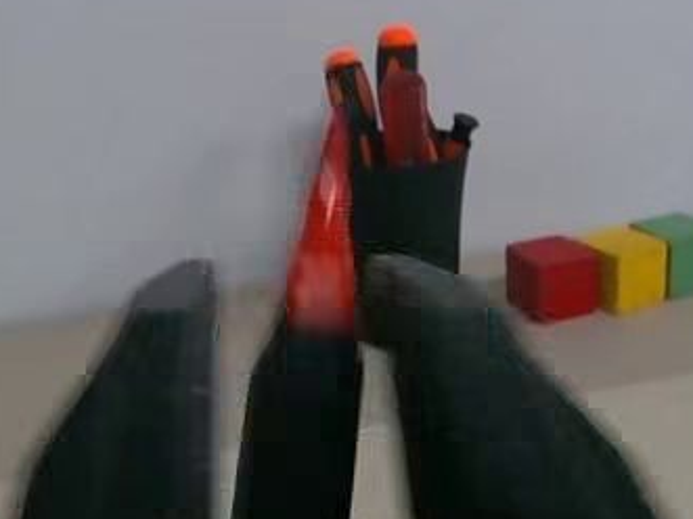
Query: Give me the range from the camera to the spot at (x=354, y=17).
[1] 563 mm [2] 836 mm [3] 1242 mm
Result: [1] 563 mm
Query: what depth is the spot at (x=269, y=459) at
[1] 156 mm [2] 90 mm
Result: [2] 90 mm
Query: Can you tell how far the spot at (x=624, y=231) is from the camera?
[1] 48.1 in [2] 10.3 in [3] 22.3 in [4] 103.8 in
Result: [3] 22.3 in
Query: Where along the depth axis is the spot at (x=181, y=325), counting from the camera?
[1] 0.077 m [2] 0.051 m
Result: [1] 0.077 m
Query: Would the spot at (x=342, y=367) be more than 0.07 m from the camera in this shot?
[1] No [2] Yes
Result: [2] Yes
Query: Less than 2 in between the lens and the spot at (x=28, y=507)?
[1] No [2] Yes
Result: [1] No
